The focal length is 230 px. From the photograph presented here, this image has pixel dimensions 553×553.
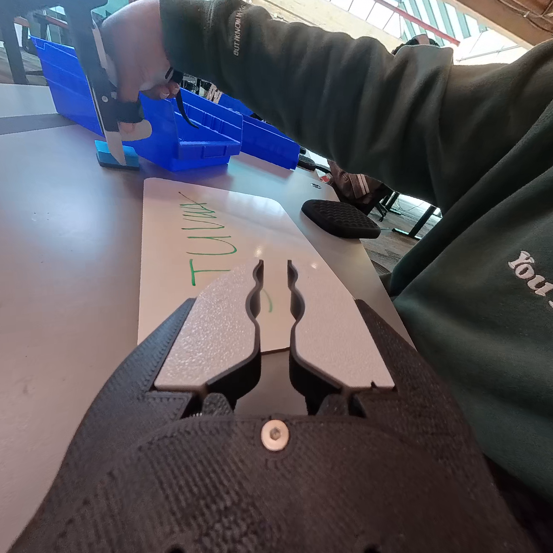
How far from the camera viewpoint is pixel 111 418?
0.056 meters

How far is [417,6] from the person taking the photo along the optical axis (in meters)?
4.700

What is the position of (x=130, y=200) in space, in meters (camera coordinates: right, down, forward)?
(-0.186, -0.097, 0.295)

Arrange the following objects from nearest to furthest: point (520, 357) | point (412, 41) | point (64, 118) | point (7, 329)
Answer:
point (7, 329), point (520, 357), point (64, 118), point (412, 41)

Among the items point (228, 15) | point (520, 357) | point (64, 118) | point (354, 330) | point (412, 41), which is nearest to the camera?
point (354, 330)

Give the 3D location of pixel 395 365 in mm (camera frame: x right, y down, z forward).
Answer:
(36, 26, 69)

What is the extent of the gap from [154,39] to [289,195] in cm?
32.2

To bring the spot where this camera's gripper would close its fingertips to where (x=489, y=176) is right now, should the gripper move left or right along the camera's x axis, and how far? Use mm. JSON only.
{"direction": "right", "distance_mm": 224}

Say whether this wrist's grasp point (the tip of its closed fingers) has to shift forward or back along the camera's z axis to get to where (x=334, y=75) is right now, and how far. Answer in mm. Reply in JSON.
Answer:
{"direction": "forward", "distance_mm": 117}

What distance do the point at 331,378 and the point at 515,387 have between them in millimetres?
199

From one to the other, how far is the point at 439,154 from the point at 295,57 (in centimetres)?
20.0

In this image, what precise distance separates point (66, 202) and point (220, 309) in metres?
0.278

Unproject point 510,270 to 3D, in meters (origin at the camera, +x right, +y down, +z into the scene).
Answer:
(0.205, -0.005, 0.203)

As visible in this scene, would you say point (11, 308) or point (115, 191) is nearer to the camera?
point (11, 308)

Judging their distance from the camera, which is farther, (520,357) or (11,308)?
(520,357)

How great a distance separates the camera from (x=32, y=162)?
11.35 inches

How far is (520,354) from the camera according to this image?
174 mm

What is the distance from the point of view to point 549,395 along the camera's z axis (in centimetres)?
15.4

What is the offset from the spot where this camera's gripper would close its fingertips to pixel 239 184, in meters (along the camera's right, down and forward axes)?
(-0.074, -0.176, 0.324)

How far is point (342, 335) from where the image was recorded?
79mm

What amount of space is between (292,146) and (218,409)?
0.796m

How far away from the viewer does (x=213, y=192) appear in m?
0.399

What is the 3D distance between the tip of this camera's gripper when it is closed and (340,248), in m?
0.276

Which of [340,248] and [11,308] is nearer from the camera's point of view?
[11,308]

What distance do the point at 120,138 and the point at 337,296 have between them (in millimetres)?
363

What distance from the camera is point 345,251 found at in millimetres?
393

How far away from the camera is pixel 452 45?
4.980 meters
